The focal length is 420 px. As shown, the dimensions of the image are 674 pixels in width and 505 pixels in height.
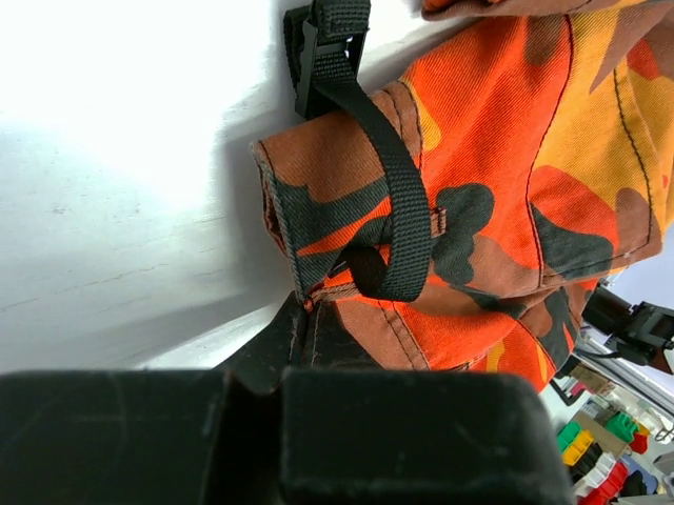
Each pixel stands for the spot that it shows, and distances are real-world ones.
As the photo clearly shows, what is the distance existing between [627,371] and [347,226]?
1036mm

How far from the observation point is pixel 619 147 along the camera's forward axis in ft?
0.568

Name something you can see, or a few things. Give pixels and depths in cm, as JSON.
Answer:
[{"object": "black webbing strap", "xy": [390, 179], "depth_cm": 10.1}, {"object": "trousers", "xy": [474, 158], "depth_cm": 14.2}]

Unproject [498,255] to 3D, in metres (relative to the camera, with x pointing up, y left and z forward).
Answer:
(0.001, -0.071, 0.172)

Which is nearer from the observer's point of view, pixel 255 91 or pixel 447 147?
pixel 255 91

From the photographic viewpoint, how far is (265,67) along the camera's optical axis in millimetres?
97

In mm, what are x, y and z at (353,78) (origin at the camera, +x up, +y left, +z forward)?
(46, -6, 106)

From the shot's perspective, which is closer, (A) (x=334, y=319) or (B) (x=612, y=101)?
(A) (x=334, y=319)

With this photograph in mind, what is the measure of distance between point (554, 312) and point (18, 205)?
0.229 meters

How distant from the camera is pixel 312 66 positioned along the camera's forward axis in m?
0.097

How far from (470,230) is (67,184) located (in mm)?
131

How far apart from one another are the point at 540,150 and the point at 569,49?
0.123ft

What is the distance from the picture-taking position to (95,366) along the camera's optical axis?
0.382 feet

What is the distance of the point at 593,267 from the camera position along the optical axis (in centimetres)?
18.7

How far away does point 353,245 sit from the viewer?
12.3 cm

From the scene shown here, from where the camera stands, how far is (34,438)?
0.031m

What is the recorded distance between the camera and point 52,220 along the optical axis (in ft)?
0.283

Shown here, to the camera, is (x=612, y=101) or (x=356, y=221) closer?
(x=356, y=221)
